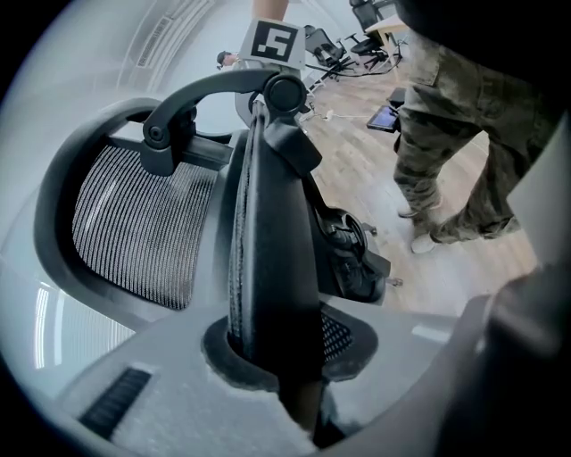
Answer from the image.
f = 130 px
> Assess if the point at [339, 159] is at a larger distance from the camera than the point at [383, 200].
Yes
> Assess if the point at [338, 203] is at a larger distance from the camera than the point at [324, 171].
No
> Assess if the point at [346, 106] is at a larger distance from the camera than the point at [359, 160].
Yes
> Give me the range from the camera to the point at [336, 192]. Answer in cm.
119.1
